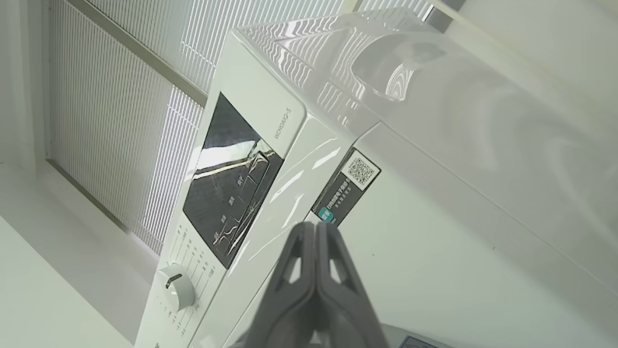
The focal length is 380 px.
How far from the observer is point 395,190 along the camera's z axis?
0.244 m

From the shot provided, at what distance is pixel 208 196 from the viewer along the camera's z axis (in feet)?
1.215

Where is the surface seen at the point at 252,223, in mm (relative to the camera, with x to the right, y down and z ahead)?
(-52, 44, 341)

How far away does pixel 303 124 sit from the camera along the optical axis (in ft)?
0.872

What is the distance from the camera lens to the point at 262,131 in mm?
294

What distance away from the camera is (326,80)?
0.286 m

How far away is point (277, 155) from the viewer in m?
0.292

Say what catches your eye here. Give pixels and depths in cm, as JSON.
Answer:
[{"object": "control panel", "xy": [230, 188], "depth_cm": 34.2}]

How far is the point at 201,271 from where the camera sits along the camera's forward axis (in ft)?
1.387

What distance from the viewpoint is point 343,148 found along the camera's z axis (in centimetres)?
25.4
